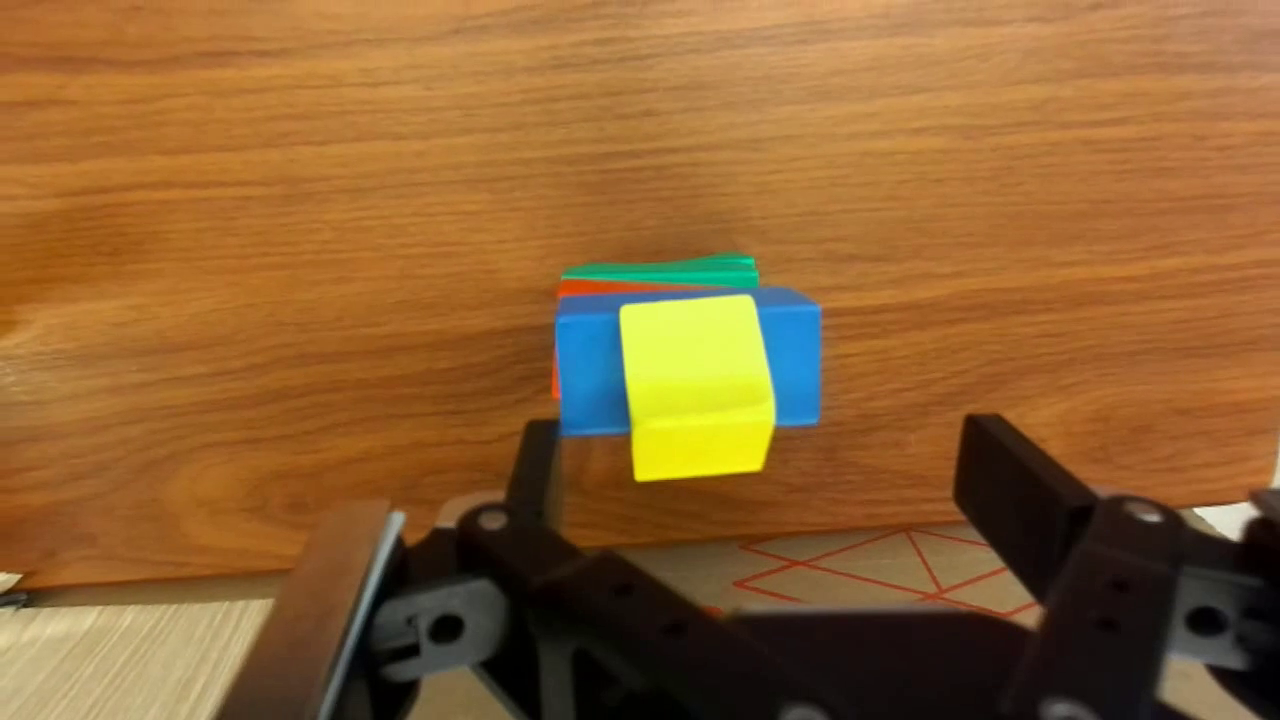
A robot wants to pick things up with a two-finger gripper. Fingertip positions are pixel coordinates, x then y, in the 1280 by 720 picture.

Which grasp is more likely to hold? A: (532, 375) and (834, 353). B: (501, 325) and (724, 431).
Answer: A

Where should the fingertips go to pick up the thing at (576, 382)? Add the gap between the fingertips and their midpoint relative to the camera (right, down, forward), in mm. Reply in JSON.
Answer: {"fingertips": [[679, 244], [688, 493]], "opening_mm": 68, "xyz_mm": [11, 3, 192]}

